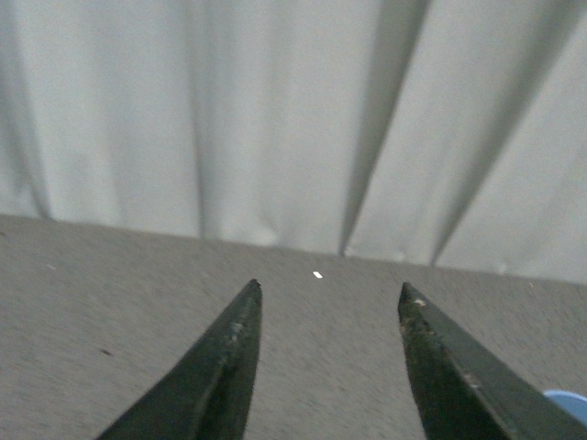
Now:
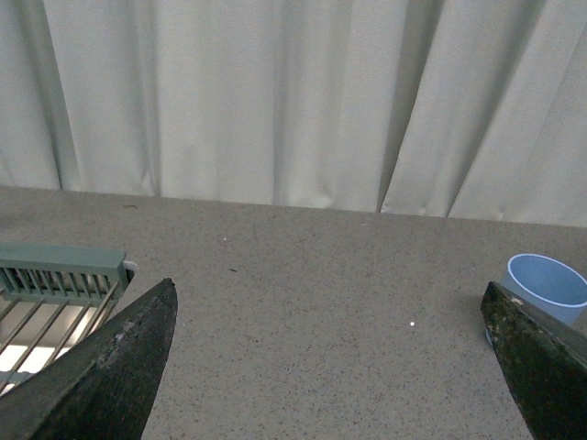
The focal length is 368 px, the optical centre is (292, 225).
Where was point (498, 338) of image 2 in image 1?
on the gripper
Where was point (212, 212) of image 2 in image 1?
[111, 246]
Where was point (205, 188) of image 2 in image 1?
[107, 211]
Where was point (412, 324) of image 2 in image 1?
out of view
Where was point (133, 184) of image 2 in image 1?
[9, 200]
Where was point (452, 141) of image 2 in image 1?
[446, 169]
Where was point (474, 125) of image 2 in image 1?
[478, 148]
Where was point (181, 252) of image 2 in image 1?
[39, 316]
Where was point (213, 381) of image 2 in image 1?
out of view
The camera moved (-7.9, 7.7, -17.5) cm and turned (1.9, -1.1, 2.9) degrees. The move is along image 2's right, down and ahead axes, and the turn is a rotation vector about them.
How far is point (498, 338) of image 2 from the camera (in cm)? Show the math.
Same point in image 1: it moves with the camera, so can't triangulate
Depth ~ 9.2 cm
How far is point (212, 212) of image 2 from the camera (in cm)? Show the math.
Same point in image 1: (111, 246)
Lens distortion: small
Without the rotation = (111, 246) rotated by (-1.9, 1.1, -2.9) degrees = (121, 267)
Disparity in x = 121 - 212 = -91 px
Pixels from centre = 121 - 292 = -171 px
Depth = (focal length * move right - pixels from centre * move ahead) / disparity = (368 * (-7.9) - (-171) * (-17.5)) / (-91) = (-2907.2 - 2992.5) / (-91) = -5899.7 / (-91) = 64.8 cm
